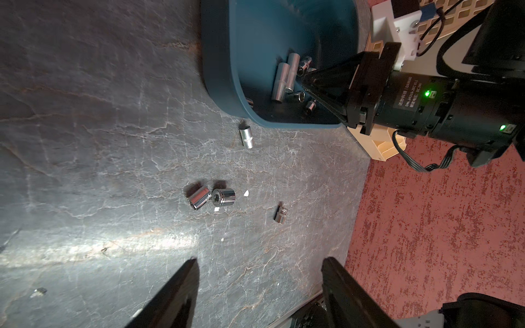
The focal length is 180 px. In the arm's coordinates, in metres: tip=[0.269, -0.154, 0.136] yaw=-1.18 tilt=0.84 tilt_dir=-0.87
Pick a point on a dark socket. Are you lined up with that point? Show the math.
Dark socket: pixel (280, 214)
Going straight down, the gripper lands at: (166, 196)
Error right in the image ≈ 0.169 m
Error up in the image ≈ -0.080 m
Image right, in the arm's axes = (cos(yaw), sin(yaw)) = (cos(-1.18), sin(-1.18)) = (0.381, -0.925)
Image up, in the arm's axes = (-sin(yaw), cos(yaw)) = (0.925, 0.381)
Move = error right · image right + error up · image up = 0.169 · (0.381, -0.925) + (-0.080) · (0.925, 0.381) = (-0.010, -0.187) m
New position = tip + move = (0.269, -0.154) + (-0.010, -0.187) = (0.259, -0.341) m
Length of the move = √((-0.010)² + (-0.187)²) = 0.187 m
Lined up (within 0.02 m)? 0.187 ≥ 0.02, so no
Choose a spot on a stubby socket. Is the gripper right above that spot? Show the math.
Stubby socket: pixel (198, 196)
Going straight down, the gripper lands at: (166, 196)
Error right in the image ≈ 0.026 m
Error up in the image ≈ -0.004 m
Image right, in the arm's axes = (cos(yaw), sin(yaw)) = (cos(-1.18), sin(-1.18)) = (0.381, -0.925)
Image up, in the arm's axes = (-sin(yaw), cos(yaw)) = (0.925, 0.381)
Move = error right · image right + error up · image up = 0.026 · (0.381, -0.925) + (-0.004) · (0.925, 0.381) = (0.006, -0.026) m
New position = tip + move = (0.269, -0.154) + (0.006, -0.026) = (0.275, -0.180) m
Length of the move = √(0.006² + (-0.026)²) = 0.027 m
Lined up (within 0.02 m)? 0.027 ≥ 0.02, so no
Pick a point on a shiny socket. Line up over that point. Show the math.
Shiny socket: pixel (246, 138)
Going straight down, the gripper lands at: (166, 196)
Error right in the image ≈ 0.095 m
Error up in the image ≈ 0.045 m
Image right, in the arm's axes = (cos(yaw), sin(yaw)) = (cos(-1.18), sin(-1.18)) = (0.381, -0.925)
Image up, in the arm's axes = (-sin(yaw), cos(yaw)) = (0.925, 0.381)
Move = error right · image right + error up · image up = 0.095 · (0.381, -0.925) + 0.045 · (0.925, 0.381) = (0.078, -0.071) m
New position = tip + move = (0.269, -0.154) + (0.078, -0.071) = (0.347, -0.225) m
Length of the move = √(0.078² + (-0.071)²) = 0.105 m
Lined up to begin with (within 0.02 m)? 0.105 ≥ 0.02, so no
